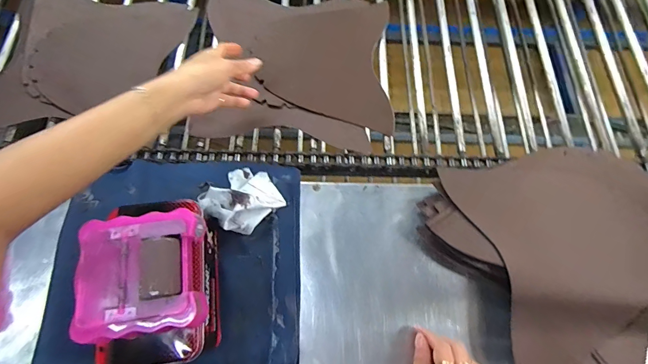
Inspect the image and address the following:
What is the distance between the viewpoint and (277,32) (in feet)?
1.983

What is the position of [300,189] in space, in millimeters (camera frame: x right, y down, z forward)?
(-33, 10, 493)

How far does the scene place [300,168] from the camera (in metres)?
0.524

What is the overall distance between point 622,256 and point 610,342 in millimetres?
100

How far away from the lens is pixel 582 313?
41.8 cm

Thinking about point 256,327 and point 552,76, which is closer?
point 256,327

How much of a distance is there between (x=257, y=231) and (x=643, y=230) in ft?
1.579

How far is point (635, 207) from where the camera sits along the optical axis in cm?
45.1

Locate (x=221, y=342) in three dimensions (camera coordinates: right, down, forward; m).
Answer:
(-0.122, 0.189, 0.418)

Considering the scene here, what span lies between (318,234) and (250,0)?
446mm

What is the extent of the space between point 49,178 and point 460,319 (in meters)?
0.471

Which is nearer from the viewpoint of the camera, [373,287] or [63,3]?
[373,287]

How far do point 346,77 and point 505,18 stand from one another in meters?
0.322

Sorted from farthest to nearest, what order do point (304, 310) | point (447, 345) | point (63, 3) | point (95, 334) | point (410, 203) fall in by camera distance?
1. point (63, 3)
2. point (410, 203)
3. point (304, 310)
4. point (447, 345)
5. point (95, 334)

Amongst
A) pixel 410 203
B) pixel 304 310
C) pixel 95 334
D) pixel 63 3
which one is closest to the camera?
pixel 95 334

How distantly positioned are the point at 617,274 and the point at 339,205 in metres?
0.342

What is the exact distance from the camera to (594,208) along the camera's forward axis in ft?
1.505

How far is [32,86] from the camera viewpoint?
545 millimetres

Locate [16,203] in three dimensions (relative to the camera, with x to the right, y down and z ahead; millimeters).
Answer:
(-258, 18, 290)

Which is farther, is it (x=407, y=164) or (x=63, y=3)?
(x=63, y=3)

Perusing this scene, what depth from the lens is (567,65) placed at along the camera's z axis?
2.009 ft

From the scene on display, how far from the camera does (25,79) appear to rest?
0.538m

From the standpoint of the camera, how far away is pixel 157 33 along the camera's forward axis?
0.605 metres
